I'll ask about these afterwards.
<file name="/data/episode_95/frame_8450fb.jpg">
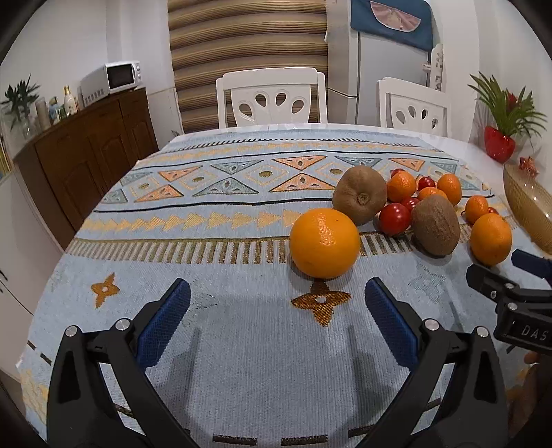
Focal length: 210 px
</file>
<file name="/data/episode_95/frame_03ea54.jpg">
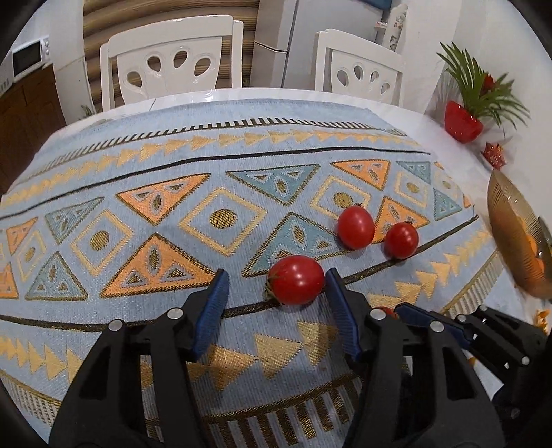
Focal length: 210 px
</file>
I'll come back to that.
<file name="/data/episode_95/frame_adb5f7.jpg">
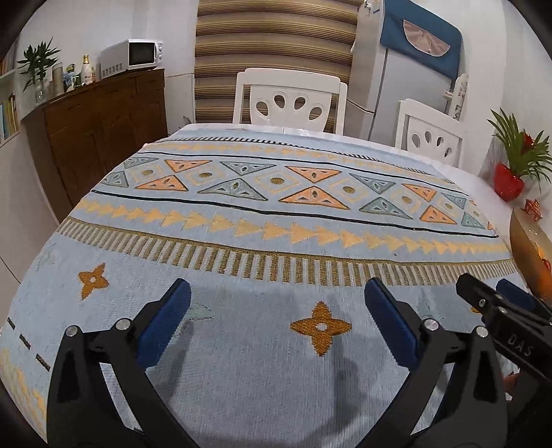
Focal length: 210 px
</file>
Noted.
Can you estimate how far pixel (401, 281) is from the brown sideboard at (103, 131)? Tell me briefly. My estimate is 1412 millimetres.
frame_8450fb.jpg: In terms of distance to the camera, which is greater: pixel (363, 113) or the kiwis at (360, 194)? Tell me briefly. Pixel (363, 113) is more distant.
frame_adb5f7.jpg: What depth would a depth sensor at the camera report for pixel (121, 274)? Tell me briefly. Roughly 147 millimetres.
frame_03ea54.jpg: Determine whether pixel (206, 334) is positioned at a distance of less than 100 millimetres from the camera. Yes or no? yes
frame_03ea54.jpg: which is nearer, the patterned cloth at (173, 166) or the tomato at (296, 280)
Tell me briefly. the tomato
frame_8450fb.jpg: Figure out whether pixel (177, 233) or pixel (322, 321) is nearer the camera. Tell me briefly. Pixel (322, 321) is nearer.
